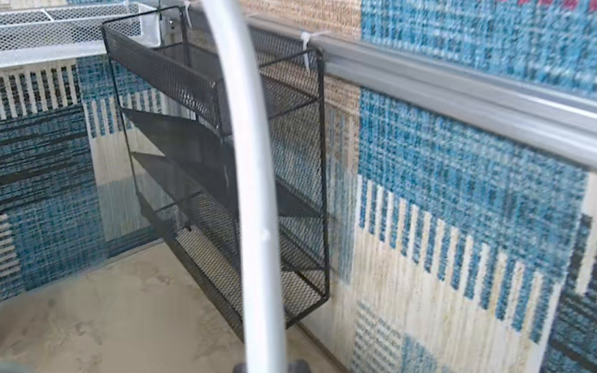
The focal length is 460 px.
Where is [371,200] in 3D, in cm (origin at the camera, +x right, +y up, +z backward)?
(7.7, -1.1, -51.2)

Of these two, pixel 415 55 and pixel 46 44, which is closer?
pixel 415 55

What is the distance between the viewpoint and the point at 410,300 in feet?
1.67

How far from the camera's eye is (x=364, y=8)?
42.9cm

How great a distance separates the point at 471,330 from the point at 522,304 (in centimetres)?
6.4

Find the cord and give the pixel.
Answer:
(250, 154)

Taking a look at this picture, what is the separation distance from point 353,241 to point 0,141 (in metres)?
0.54

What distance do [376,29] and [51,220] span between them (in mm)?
629

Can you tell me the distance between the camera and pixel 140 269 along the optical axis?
77.3 centimetres

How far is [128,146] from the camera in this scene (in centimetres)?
80.4

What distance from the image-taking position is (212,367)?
0.61 meters

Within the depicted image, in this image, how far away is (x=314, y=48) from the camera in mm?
438

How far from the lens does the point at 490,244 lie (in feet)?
1.35

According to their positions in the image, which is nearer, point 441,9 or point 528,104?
point 528,104

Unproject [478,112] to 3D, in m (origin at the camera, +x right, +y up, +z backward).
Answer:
(0.126, 0.050, -0.332)

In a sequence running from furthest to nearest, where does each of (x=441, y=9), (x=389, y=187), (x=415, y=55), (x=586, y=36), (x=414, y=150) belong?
(x=389, y=187)
(x=414, y=150)
(x=415, y=55)
(x=441, y=9)
(x=586, y=36)

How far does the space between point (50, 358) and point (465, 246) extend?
53.8cm

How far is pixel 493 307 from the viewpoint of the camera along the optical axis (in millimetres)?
428
